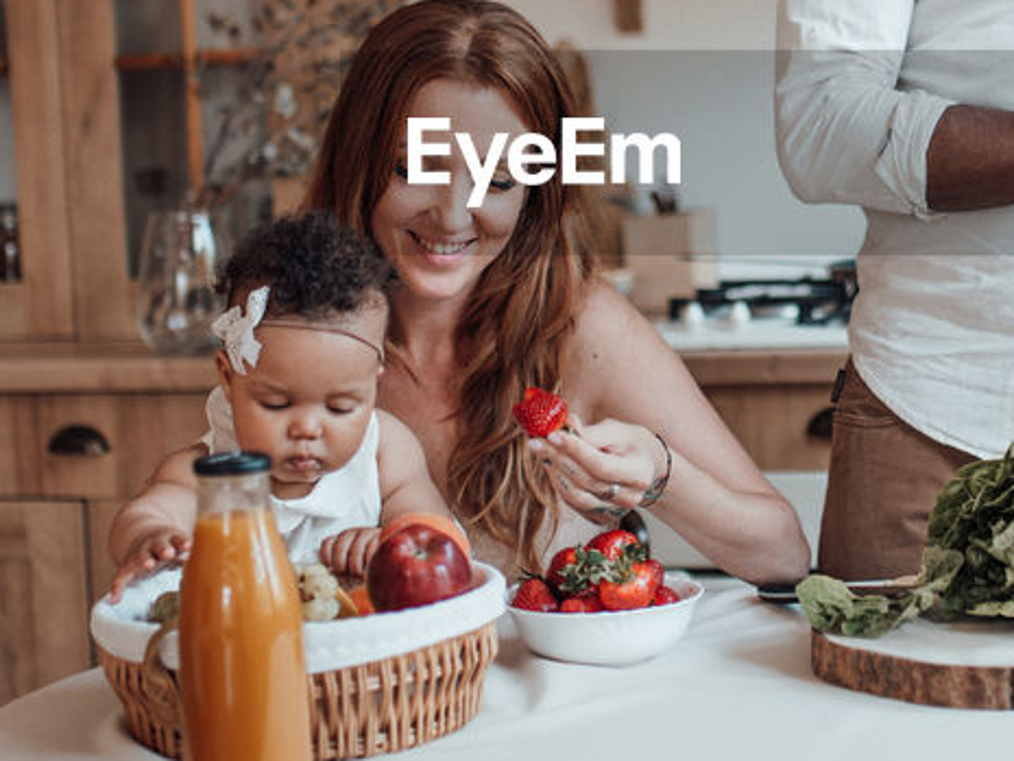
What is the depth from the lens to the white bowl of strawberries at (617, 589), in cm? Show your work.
Opposite edges: (510, 597), (700, 596)
Real span parallel to the image plane ≈ 13.0 cm
Apparent span = √((700 - 510)² + (597 - 596)²) = 190 px
Focal length ≈ 2130 px
Depth = focal length × real span / apparent span = 2130 × 13.0 / 190 = 145.7 cm
